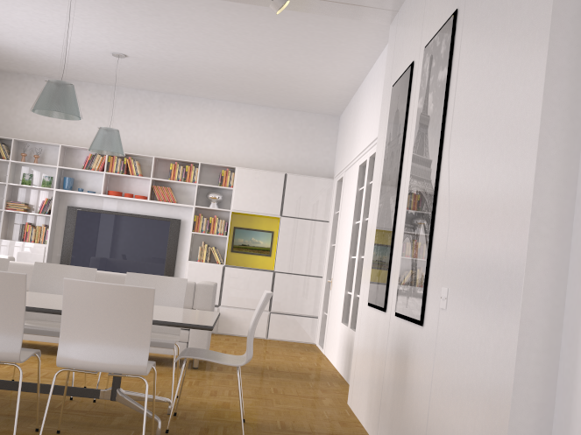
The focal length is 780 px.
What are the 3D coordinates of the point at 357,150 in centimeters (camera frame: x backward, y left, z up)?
(-934, -81, 80)

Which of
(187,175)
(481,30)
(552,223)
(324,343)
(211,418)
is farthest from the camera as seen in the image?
(187,175)

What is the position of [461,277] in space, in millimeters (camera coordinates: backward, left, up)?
(-3588, -797, -282)

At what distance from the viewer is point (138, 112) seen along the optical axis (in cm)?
1190

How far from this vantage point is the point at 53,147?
11708 mm

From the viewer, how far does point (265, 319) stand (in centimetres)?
1144

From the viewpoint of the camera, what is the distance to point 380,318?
5.54 m

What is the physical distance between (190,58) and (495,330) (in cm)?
731

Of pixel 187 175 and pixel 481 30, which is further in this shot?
pixel 187 175

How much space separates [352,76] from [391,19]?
9.23 feet

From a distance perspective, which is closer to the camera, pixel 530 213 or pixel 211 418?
pixel 530 213

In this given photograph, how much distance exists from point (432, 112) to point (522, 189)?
1.75 meters

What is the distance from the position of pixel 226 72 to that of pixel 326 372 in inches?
162

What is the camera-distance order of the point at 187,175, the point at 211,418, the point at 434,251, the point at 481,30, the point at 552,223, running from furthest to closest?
the point at 187,175 > the point at 211,418 > the point at 434,251 > the point at 481,30 > the point at 552,223

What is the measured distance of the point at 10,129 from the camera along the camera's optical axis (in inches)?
464

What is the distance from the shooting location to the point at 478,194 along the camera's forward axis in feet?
11.4

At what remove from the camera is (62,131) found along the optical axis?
38.8ft

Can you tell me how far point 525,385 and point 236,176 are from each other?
356 inches

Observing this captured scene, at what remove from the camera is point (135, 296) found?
4103mm

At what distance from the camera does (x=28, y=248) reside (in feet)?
37.1

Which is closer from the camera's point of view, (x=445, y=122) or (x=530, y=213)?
(x=530, y=213)

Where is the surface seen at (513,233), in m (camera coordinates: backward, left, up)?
(-2.94, -0.86, -0.06)

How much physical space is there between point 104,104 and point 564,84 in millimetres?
9888
